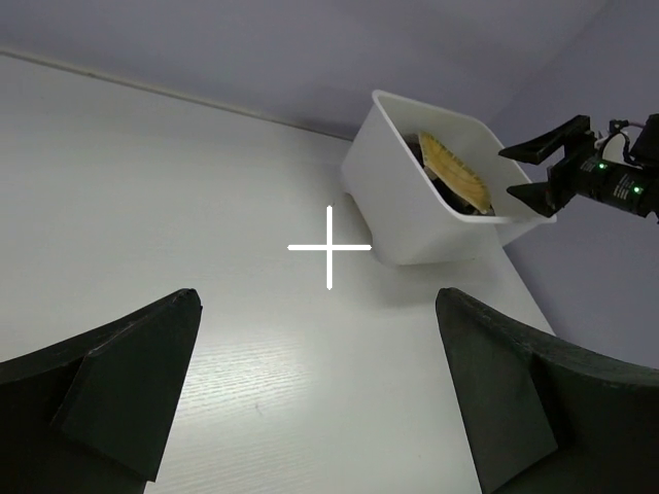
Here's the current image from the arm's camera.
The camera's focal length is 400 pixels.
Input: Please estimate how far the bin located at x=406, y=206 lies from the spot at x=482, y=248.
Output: 8.6 inches
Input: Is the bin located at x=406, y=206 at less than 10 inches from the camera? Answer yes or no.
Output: no
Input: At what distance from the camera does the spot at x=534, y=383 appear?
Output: 3.1 inches
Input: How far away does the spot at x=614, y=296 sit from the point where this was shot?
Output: 29.8 inches
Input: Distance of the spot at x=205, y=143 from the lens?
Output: 24.3 inches
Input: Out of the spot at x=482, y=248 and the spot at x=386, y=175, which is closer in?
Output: the spot at x=386, y=175
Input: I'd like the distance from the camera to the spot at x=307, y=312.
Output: 20.9 inches
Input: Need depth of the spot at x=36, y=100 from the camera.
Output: 19.9 inches
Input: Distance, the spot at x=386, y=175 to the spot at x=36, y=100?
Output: 18.8 inches
